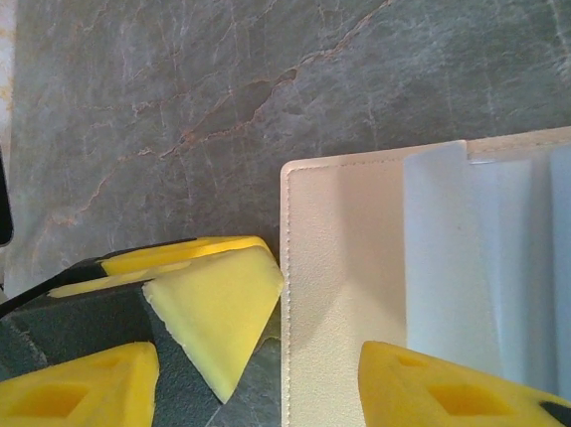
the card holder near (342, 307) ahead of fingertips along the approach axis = 1.2 inches
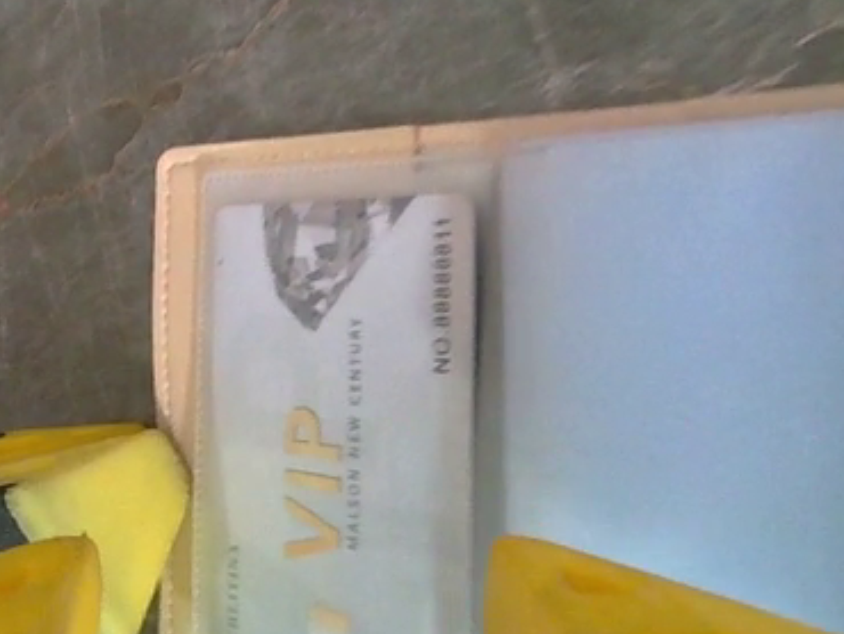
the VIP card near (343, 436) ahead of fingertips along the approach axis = 2.1 inches
